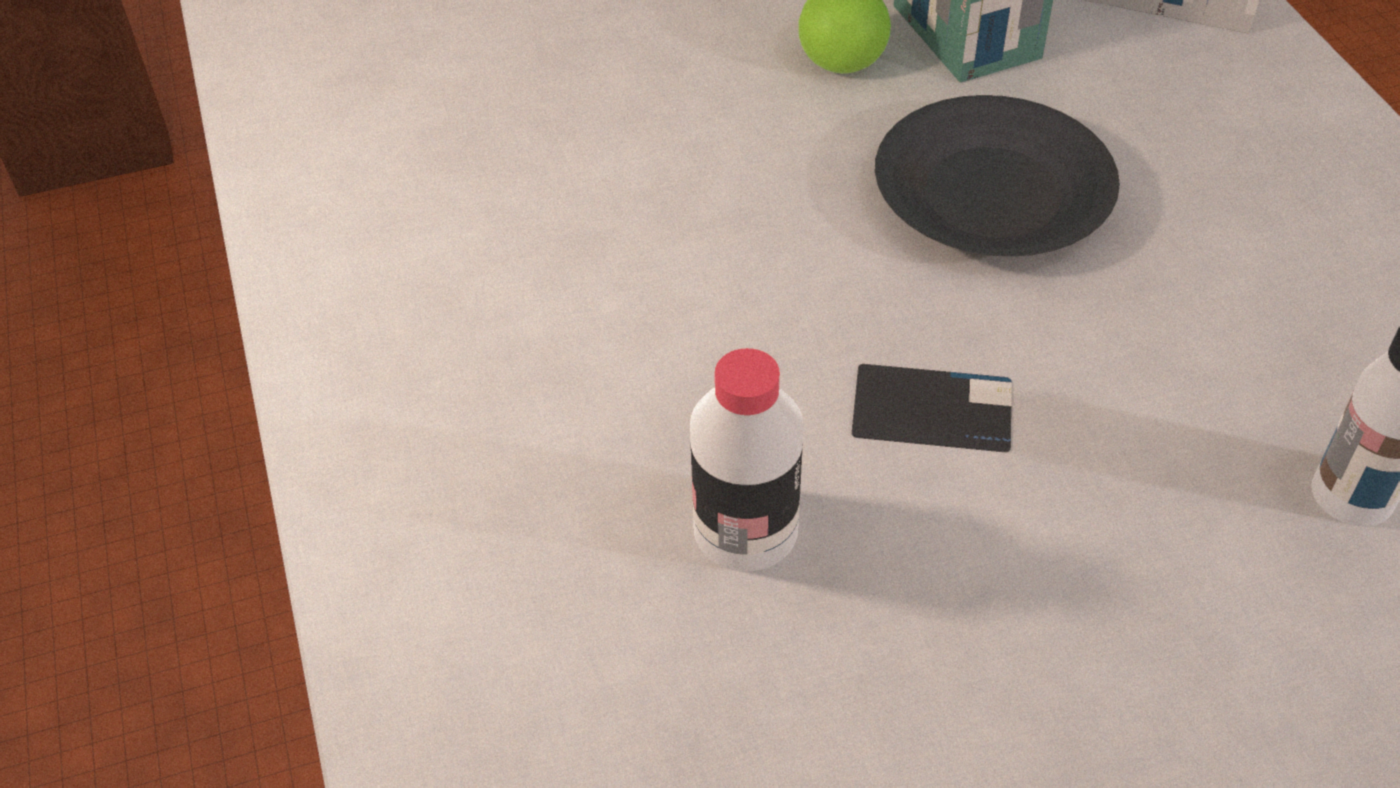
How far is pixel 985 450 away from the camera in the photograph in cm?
83.2

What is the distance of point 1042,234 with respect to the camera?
928mm

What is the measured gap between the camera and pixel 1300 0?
8.186 ft

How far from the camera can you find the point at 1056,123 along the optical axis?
98.2 centimetres

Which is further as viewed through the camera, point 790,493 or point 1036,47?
point 1036,47

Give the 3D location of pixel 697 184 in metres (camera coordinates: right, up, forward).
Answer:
(-0.002, 0.133, 0.975)

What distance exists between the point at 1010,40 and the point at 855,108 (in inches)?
4.47

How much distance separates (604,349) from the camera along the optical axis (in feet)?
2.903

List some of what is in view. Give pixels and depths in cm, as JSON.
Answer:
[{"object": "plate", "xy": [997, 175], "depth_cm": 97.0}]

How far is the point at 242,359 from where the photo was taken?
2.024m

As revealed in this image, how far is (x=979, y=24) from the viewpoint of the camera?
3.294ft

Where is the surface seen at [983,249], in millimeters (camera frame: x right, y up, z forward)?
(167, 85, 906)

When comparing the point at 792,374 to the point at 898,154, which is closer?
the point at 792,374

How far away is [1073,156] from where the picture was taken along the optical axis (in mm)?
968

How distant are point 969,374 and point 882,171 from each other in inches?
6.20

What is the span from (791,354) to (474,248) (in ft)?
0.690

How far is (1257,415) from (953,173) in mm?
245

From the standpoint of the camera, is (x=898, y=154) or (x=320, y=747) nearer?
(x=320, y=747)
